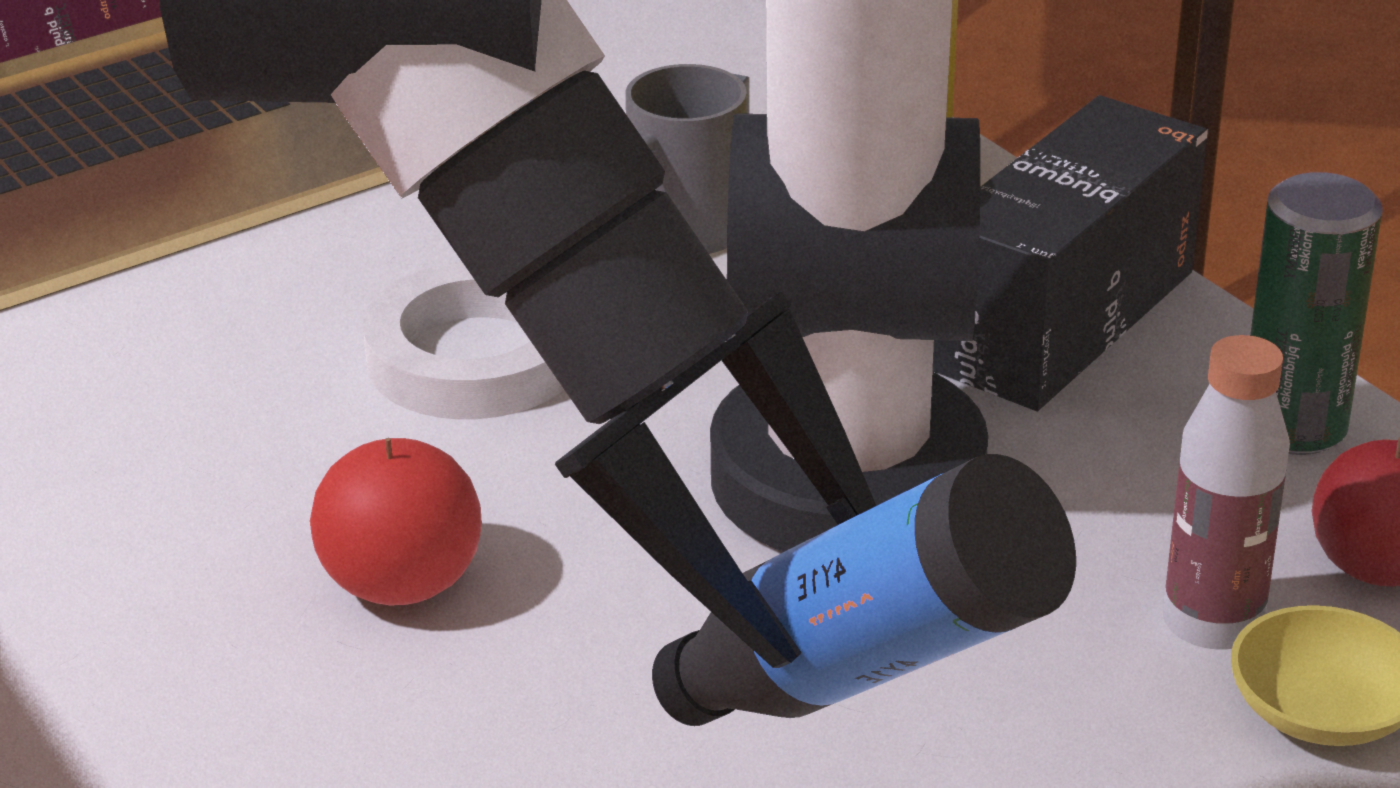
The spot at <1014, 0> and the can located at <1316, 299> are 6.2 feet apart.
The bottle located at <1228, 497> is at a depth of 3.7 feet.
Of the bowl located at <1321, 674> and the spot at <1256, 252>, the camera is farther from the spot at <1256, 252>.
Looking at the can located at <1316, 299> and the spot at <786, 335>, what sits nearer the lens is the spot at <786, 335>.
The distance from the camera to the spot at <826, 40> is 3.5 feet.
